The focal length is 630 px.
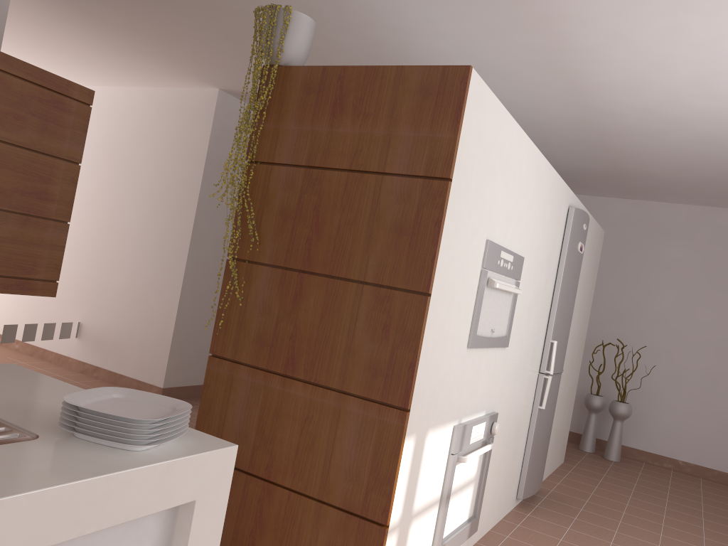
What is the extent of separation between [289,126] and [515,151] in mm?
994

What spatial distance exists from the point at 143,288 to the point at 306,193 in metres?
3.18

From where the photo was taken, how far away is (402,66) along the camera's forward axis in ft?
7.48

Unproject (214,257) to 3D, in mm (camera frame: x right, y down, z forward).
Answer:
(-1242, -127, 5232)

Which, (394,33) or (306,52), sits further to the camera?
(394,33)

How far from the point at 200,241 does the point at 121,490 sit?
13.4 ft

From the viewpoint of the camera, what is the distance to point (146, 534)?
1240 mm

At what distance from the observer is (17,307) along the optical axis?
5.87 m

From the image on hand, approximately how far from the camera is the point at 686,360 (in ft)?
19.5

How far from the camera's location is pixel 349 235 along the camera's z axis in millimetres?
2313

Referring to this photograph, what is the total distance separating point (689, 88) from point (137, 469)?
10.7 ft

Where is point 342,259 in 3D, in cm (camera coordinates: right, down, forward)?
(-8, -5, 232)

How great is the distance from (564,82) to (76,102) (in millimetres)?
2722

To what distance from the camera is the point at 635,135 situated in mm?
4225

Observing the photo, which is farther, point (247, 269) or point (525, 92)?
point (525, 92)

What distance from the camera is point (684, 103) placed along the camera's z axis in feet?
11.5

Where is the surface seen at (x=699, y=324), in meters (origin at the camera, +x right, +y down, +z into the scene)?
(3.15, 0.48, 5.92)

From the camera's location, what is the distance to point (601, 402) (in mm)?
5943

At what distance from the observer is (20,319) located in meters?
5.83

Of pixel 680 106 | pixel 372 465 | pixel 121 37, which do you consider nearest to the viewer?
pixel 372 465

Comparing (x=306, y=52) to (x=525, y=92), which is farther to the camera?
(x=525, y=92)

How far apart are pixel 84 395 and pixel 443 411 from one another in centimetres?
149

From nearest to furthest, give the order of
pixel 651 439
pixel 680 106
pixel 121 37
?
pixel 680 106 → pixel 121 37 → pixel 651 439
